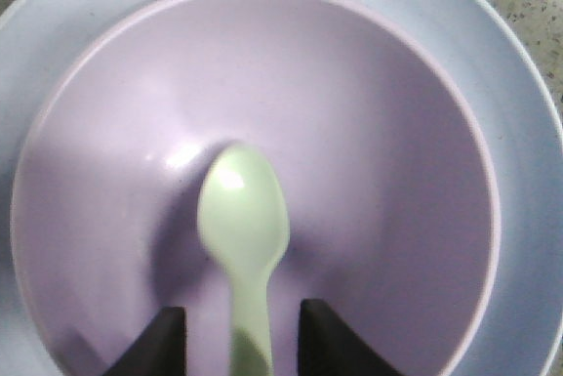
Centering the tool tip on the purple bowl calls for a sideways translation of 5 cm right.
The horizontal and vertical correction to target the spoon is 0 cm right and 1 cm up.
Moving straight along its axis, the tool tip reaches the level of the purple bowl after 7 cm.
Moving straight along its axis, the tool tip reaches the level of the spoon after 5 cm.
